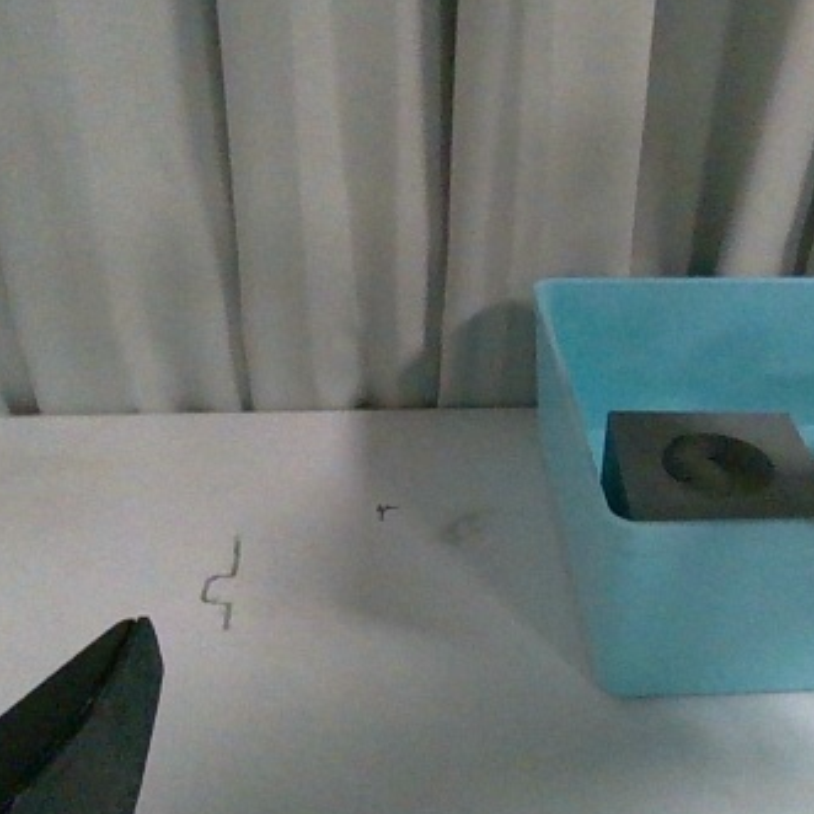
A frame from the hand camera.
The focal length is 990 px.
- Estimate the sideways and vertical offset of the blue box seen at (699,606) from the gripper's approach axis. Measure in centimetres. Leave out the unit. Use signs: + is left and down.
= -9.2, 19.2
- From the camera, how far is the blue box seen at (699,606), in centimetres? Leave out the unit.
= 39.4
